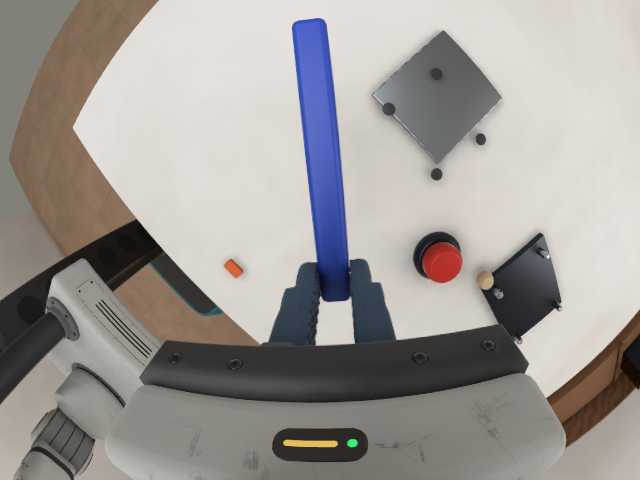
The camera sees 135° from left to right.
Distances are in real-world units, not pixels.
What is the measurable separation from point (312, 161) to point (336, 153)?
1.2cm

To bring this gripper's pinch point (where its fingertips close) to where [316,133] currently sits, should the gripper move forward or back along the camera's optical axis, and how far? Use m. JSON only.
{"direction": "back", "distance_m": 0.037}

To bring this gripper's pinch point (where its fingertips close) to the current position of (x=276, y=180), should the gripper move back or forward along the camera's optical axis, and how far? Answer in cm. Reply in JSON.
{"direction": "forward", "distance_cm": 17.7}

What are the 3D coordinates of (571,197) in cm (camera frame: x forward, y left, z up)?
(31.3, -42.0, 7.1)

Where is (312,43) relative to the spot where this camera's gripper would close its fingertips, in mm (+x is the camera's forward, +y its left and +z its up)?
(-53, 12, 117)

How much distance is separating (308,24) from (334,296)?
0.150 meters

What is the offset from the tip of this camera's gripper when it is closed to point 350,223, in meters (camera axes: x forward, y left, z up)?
(0.192, -0.031, 0.043)

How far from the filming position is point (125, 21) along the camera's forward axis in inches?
31.42

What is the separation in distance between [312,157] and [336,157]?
0.47 inches

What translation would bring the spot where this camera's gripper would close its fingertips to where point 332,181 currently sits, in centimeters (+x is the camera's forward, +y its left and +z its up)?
(-2.9, 0.3, 5.0)

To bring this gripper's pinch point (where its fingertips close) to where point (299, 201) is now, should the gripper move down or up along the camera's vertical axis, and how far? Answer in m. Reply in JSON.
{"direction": "up", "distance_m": 0.071}

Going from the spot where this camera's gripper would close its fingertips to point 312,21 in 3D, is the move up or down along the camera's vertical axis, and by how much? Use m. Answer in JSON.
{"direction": "up", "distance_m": 0.129}

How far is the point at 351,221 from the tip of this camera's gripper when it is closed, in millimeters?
199

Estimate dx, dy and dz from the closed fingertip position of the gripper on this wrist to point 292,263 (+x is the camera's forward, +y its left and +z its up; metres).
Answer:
(0.217, 0.047, -0.012)

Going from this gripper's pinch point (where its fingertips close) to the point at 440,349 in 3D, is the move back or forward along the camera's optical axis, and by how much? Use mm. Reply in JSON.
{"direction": "back", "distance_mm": 97}

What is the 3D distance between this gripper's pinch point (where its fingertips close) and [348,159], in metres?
0.204

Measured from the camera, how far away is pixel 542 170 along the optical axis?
0.305 metres

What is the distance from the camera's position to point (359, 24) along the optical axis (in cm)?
26.1

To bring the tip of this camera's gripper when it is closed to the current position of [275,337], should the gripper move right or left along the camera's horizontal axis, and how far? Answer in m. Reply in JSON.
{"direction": "left", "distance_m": 0.026}

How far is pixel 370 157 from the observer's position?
0.322 m
